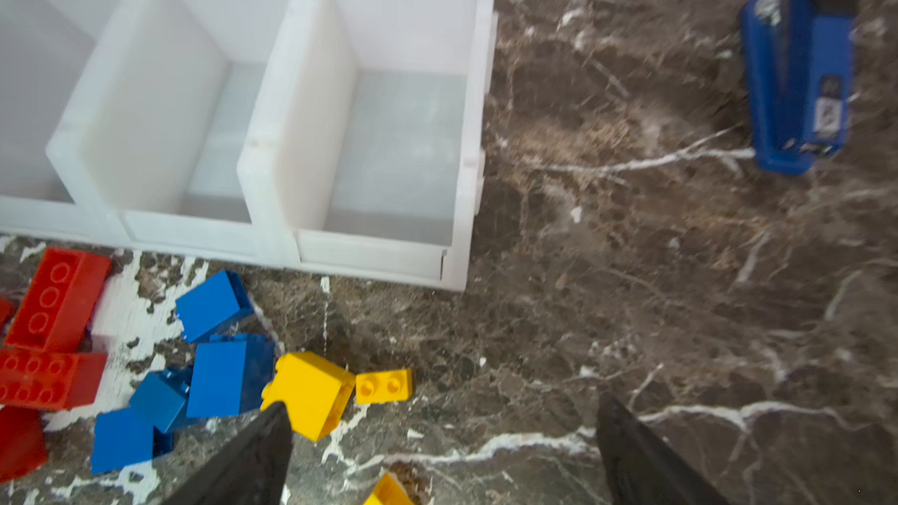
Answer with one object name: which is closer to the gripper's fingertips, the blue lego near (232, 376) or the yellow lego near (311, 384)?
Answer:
yellow lego
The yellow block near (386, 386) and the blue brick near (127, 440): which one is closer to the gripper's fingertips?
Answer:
yellow block
